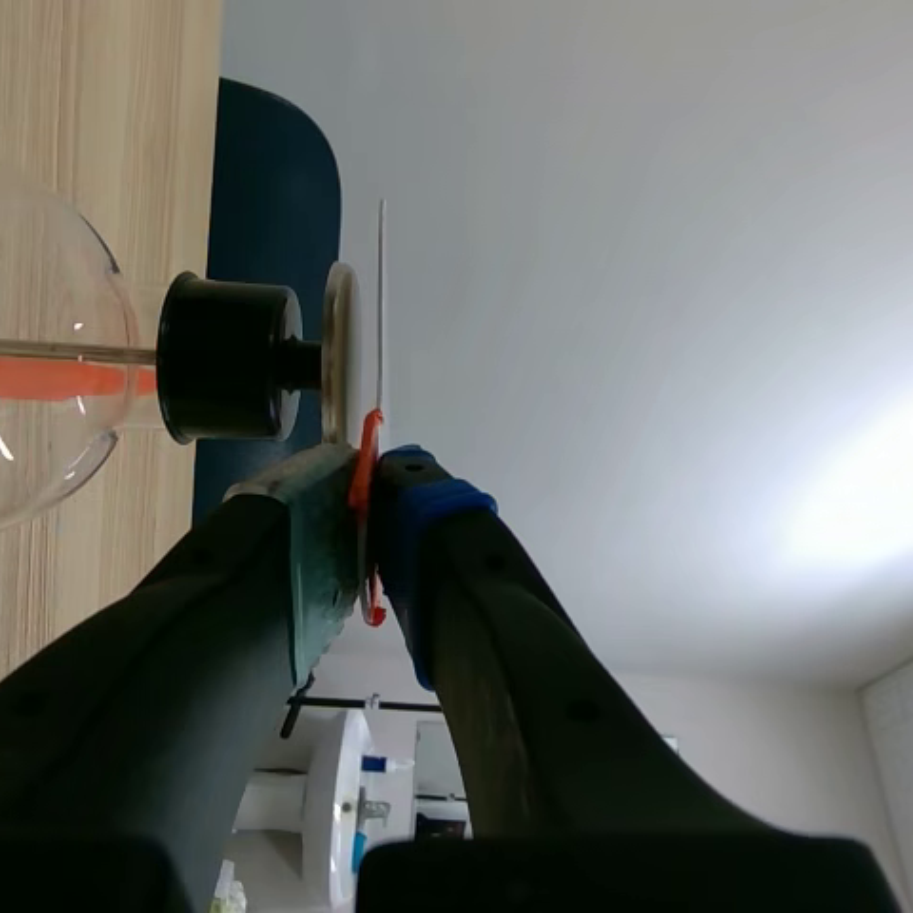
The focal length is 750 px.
Determine whether the black stopper is wider than 8 cm.
no

